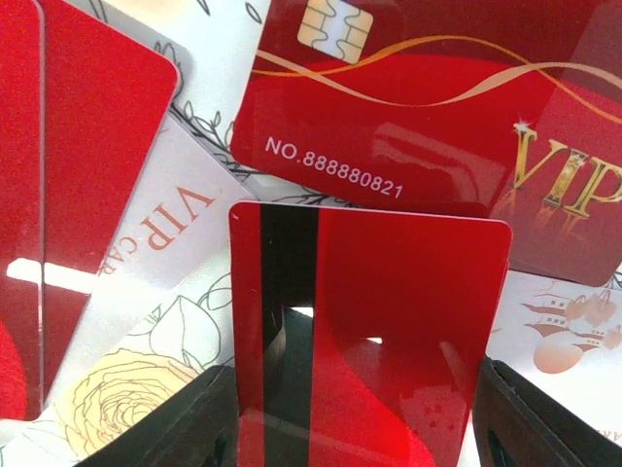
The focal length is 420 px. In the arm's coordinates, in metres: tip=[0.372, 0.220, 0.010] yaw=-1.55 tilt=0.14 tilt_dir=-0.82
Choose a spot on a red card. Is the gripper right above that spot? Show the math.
Red card: pixel (368, 286)
Where the gripper would land: (360, 385)
Error right in the picture ≈ 0.002 m
Error up in the picture ≈ 0.027 m
Picture right, in the arm's axes = (cos(yaw), sin(yaw)) = (cos(-1.55), sin(-1.55)) = (0.021, -1.000)
Picture up, in the arm's axes = (-sin(yaw), cos(yaw)) = (1.000, 0.021)
Move = error right × picture right + error up × picture up = 0.002 × (0.021, -1.000) + 0.027 × (1.000, 0.021) = (0.027, -0.001) m
New position = tip + move = (0.372, 0.220) + (0.027, -0.001) = (0.399, 0.219) m
Length of the move = √(0.027² + (-0.001)²) = 0.027 m
Lined up (within 0.02 m)? 0.027 ≥ 0.02, so no
